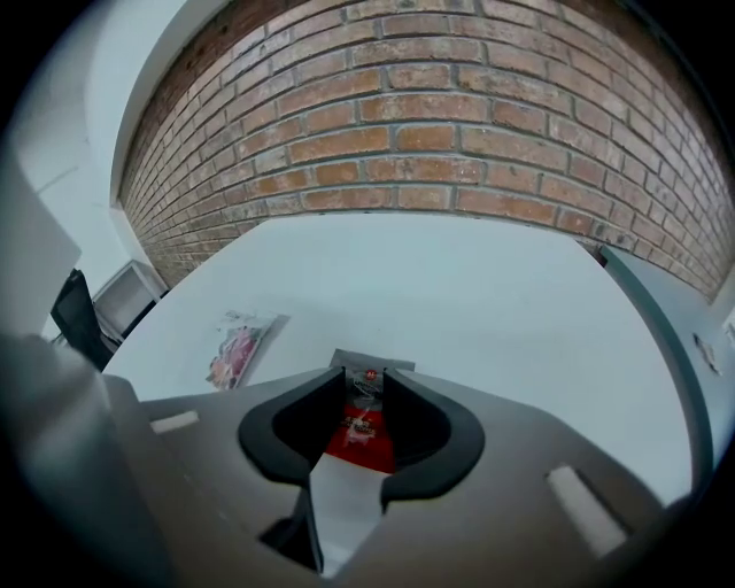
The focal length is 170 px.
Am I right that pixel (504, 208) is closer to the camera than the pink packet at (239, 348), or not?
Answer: no
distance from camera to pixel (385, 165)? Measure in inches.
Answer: 11.5 in
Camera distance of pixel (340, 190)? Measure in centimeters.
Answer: 34.6 cm
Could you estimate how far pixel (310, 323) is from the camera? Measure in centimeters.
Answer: 15.1 cm
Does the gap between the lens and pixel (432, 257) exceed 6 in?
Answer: yes
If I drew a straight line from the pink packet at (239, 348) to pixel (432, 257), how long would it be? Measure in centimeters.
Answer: 22.8 cm
